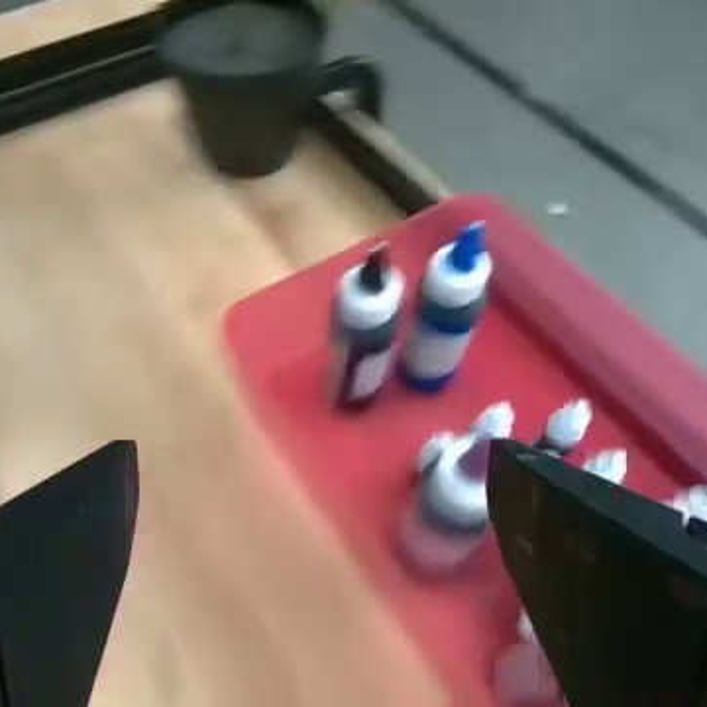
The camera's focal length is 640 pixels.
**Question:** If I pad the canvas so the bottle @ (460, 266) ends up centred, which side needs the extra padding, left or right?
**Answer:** right

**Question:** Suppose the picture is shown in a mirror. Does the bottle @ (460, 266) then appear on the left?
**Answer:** yes

